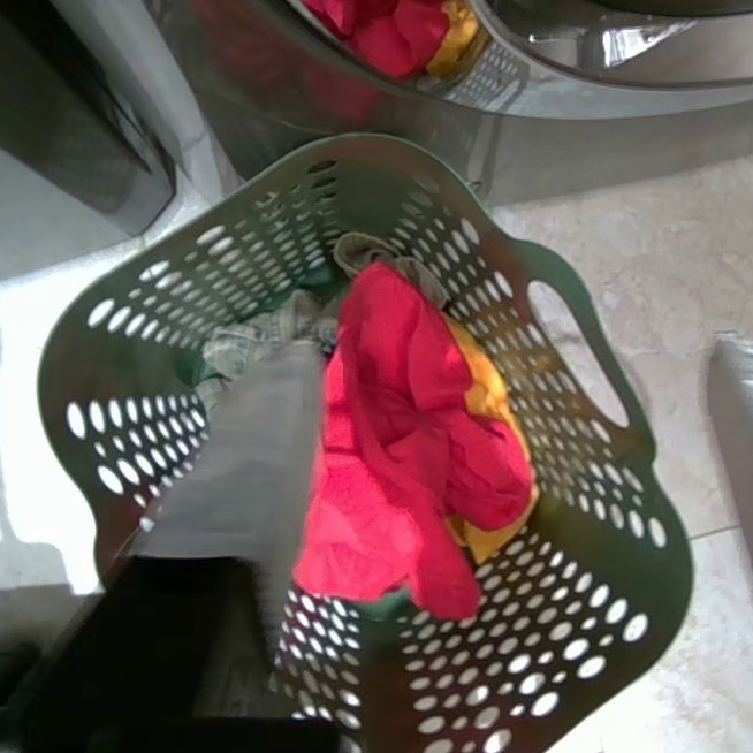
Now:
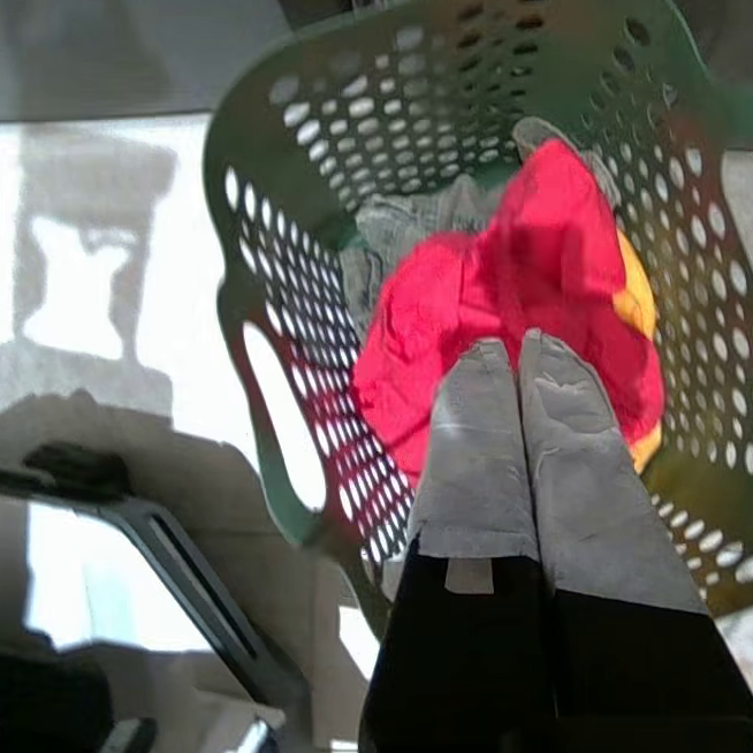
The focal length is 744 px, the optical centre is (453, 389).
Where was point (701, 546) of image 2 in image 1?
[592, 602]
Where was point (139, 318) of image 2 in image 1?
[6, 495]
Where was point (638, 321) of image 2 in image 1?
[492, 405]
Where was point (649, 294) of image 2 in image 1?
[496, 373]
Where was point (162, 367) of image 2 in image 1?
[45, 538]
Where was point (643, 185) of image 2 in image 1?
[466, 290]
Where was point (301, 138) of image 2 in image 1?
[129, 331]
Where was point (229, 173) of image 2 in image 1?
[70, 406]
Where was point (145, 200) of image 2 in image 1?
out of view
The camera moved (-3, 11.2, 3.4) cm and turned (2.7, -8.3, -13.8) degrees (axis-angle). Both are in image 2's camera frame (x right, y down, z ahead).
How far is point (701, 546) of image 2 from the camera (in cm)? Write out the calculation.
In image 1: (592, 602)
Lens distortion: small
With the camera's turn undone = (592, 602) rotated by (-2.7, 8.3, 13.8) degrees = (647, 690)
Shift in y = 690 - 546 = 144 px
Pixels from centre = 690 - 389 = 301 px
Depth = (focal length × move down - pixels from centre × move ahead) / shift = (744 × 11.2 - 301 × 3.4) / 144 = (8332.8 - 1023.4) / 144 = 7309.4 / 144 = 50.8 cm
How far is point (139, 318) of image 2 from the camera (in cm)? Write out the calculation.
In image 1: (6, 495)
Lens distortion: small
With the camera's turn undone = (6, 495) rotated by (-2.7, 8.3, 13.8) degrees = (124, 431)
Shift in y = 431 - 318 = 113 px
Pixels from centre = 431 - 389 = 42 px
Depth = (focal length × move down - pixels from centre × move ahead) / shift = (744 × 11.2 - 42 × 3.4) / 113 = (8332.8 - 142.8) / 113 = 8190 / 113 = 72.5 cm
